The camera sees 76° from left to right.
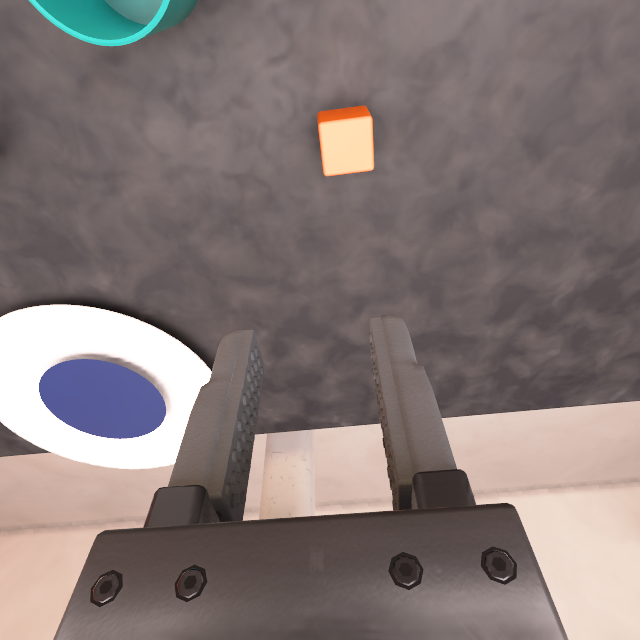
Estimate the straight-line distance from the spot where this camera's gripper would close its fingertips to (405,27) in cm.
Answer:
28.1

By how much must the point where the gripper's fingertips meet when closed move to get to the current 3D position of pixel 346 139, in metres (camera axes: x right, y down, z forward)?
(0.021, -0.141, 0.174)

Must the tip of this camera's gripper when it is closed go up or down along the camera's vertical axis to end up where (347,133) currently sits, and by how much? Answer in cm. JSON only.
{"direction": "up", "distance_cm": 14.4}

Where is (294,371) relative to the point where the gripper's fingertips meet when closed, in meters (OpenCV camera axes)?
(-0.030, 0.057, 0.379)

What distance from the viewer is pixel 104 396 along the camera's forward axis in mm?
505

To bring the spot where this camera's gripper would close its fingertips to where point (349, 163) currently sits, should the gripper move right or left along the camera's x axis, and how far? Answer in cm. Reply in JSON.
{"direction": "right", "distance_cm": 2.4}

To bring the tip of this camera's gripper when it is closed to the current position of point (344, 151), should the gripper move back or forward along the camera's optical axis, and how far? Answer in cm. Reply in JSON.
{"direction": "forward", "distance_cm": 17.9}

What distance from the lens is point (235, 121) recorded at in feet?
1.087

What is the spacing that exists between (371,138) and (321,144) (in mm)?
37

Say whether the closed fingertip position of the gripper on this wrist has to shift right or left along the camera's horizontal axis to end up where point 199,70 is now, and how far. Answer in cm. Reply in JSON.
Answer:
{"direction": "left", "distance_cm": 8.9}

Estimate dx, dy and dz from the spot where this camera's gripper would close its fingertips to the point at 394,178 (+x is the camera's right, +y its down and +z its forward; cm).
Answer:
(6.8, -13.3, 23.3)

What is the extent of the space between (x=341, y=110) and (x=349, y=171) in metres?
0.048

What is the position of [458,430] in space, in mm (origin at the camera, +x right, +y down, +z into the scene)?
(637, 508, 1883)

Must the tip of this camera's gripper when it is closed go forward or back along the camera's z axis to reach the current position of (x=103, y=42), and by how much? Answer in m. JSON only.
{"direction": "forward", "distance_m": 0.092}

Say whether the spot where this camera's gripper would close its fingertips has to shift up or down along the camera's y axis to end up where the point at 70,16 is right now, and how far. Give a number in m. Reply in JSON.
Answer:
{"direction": "up", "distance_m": 0.177}

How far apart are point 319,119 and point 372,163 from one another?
51 mm

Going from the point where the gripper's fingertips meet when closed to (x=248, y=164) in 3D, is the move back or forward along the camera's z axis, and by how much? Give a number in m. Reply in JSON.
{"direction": "forward", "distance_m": 0.223}

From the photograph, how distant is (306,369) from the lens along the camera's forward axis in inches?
19.98

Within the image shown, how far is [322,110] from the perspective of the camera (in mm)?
328

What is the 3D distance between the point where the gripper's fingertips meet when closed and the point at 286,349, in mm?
359
